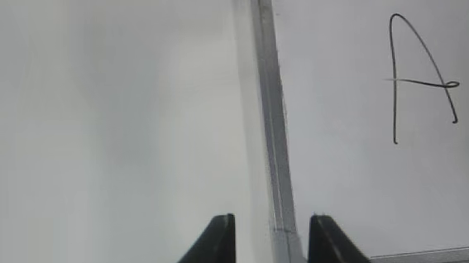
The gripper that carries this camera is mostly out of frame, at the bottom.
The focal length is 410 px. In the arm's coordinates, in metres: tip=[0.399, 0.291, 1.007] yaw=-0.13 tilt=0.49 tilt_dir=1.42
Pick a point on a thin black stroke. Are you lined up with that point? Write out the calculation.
Thin black stroke: pixel (451, 84)
Going straight down, the gripper lands at: (266, 212)
Gap right in the picture: about 0.148 m
Gap up in the picture: about 0.104 m
Picture right, in the arm's axes = (cos(yaw), sin(yaw)) = (cos(-0.13), sin(-0.13)) = (0.992, -0.130)
Picture up, in the arm's axes = (-sin(yaw), cos(yaw)) = (0.130, 0.992)
Move = gap right * picture right + gap up * picture up = 0.148 * (0.992, -0.130) + 0.104 * (0.130, 0.992) = (0.160, 0.084) m
New position = tip + move = (0.399, 0.291) + (0.160, 0.084) = (0.559, 0.375) m
Distance to move = sqrt(0.160^2 + 0.084^2) = 0.181 m
Lined up (within 0.02 m)? 0.181 >= 0.02, so no
